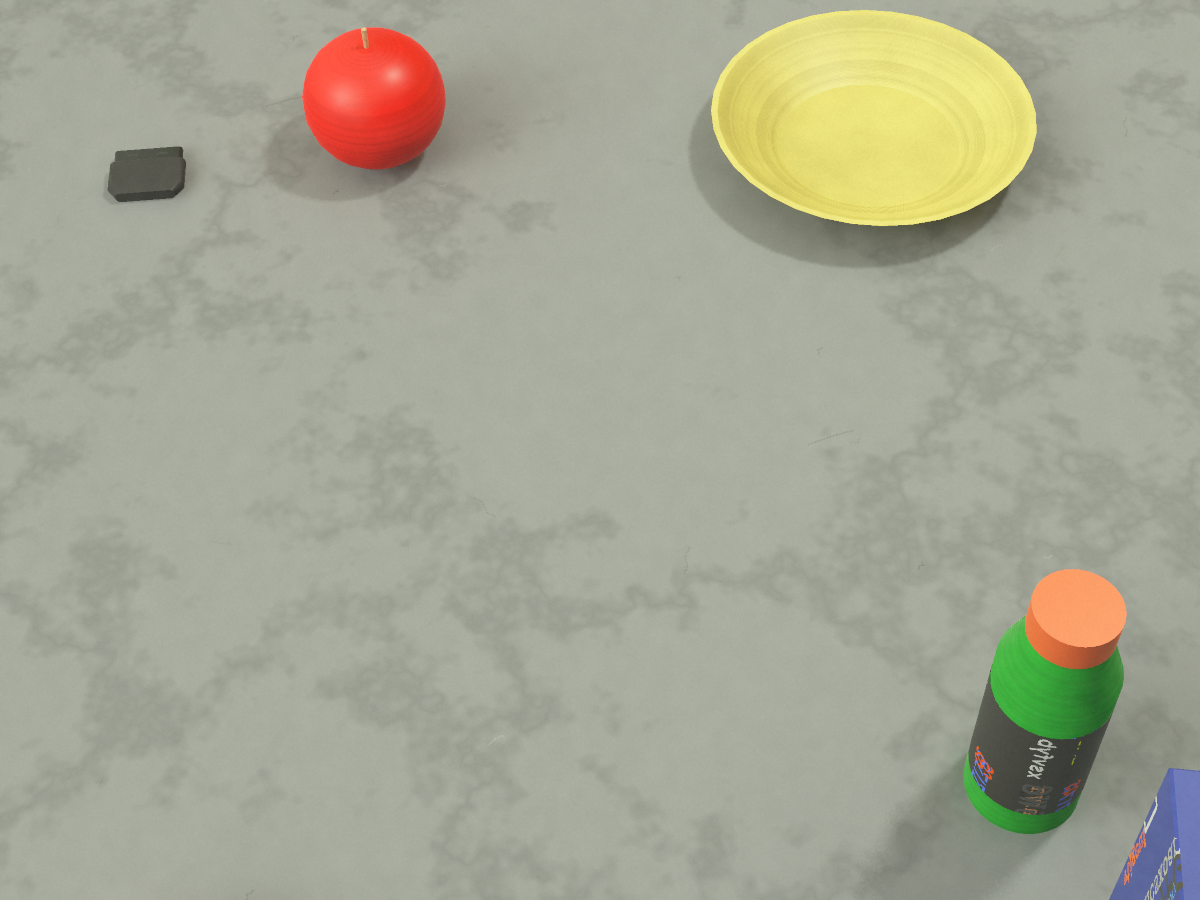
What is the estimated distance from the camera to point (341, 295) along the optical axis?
83.8 cm

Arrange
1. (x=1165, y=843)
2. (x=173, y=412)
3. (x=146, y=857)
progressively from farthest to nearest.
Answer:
(x=173, y=412) > (x=146, y=857) > (x=1165, y=843)

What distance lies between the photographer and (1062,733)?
606 mm

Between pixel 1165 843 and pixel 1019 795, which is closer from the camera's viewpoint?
pixel 1165 843

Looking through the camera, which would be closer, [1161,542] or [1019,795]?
[1019,795]

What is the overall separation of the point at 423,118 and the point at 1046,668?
416 millimetres

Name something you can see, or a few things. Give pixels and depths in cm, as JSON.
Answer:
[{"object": "plug", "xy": [147, 174], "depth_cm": 88.1}, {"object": "plate", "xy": [873, 117], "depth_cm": 90.0}]

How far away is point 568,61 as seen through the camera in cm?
93.8

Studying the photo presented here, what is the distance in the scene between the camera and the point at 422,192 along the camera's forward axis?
880 mm

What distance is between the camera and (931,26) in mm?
913

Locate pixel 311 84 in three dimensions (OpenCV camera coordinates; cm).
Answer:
(-13.5, -17.1, 85.5)

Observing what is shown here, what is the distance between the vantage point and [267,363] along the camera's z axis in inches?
32.01

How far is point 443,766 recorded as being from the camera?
2.248 ft

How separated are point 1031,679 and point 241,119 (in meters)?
0.51

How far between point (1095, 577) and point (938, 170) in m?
0.33

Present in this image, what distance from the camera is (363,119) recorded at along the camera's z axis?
84.5 cm

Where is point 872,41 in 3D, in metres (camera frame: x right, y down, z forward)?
(0.137, -0.205, 0.918)

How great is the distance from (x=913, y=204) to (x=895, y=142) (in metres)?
0.05
